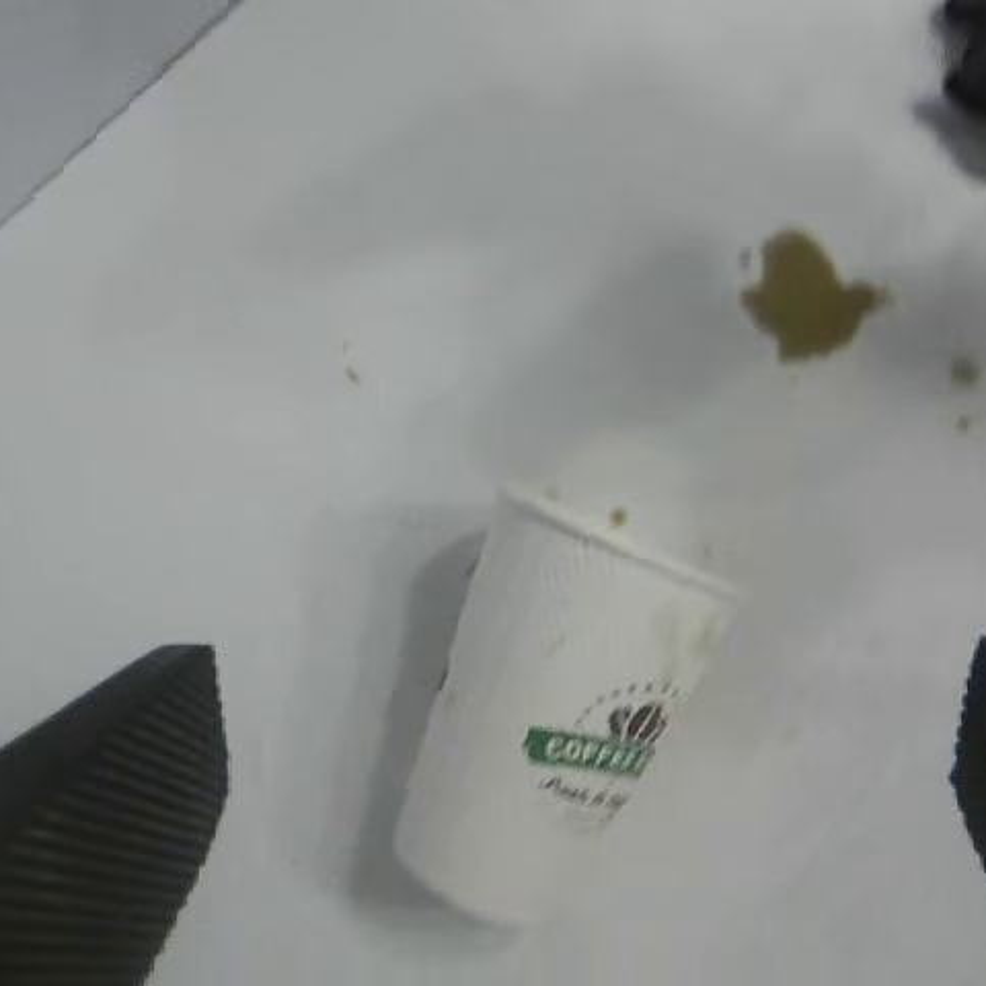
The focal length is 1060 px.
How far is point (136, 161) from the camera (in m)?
0.429
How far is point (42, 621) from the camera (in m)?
0.398
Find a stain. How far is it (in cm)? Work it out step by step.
Pixel: (802, 302)
Edges: (762, 264), (848, 340)
Size in pixels = √((848 − 762)² + (340 − 264)²) = 115 px
Actual size ≈ 4.1 cm
Distance = focal length × actual size / size in pixels = 1060 × 4.1 / 115 = 37.8 cm
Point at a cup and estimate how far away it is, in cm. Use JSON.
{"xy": [586, 637], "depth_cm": 28.4}
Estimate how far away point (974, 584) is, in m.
0.384
